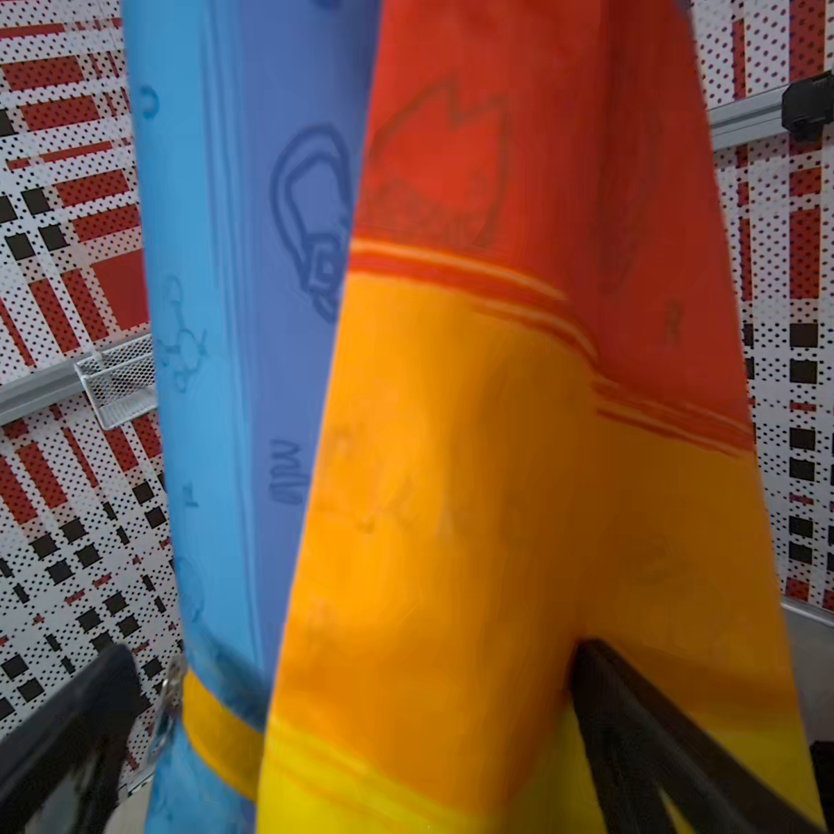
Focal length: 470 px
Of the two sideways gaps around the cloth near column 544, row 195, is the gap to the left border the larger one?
Yes.
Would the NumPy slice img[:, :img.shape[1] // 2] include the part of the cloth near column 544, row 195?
No.
